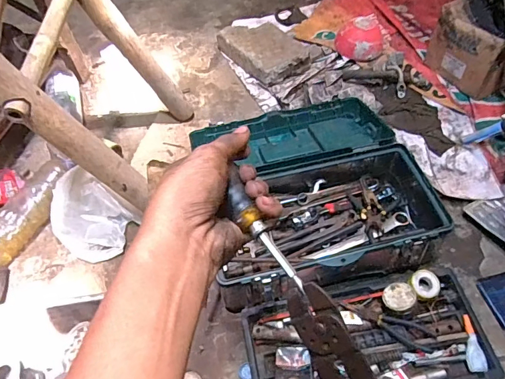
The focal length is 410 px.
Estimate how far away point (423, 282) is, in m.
0.789
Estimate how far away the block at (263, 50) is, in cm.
127.3
